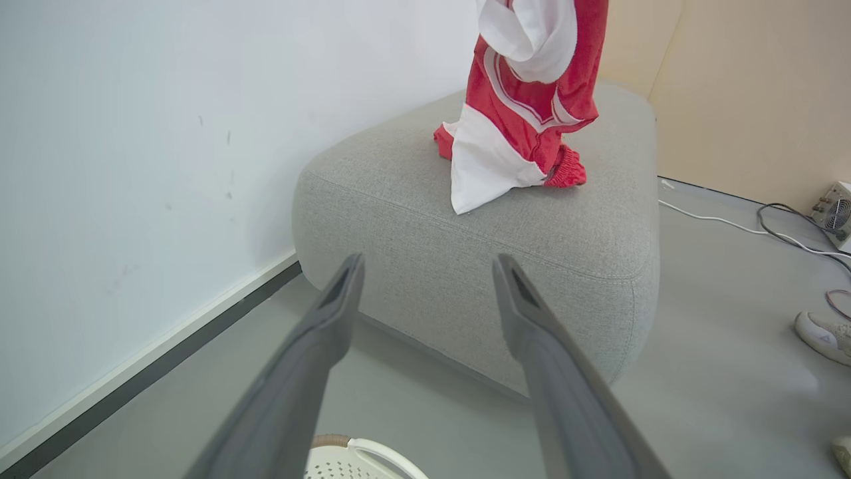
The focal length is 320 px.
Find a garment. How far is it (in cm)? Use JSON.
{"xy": [539, 45], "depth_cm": 28.6}
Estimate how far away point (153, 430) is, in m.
0.466
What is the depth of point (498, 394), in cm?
55.9
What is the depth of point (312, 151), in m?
0.669
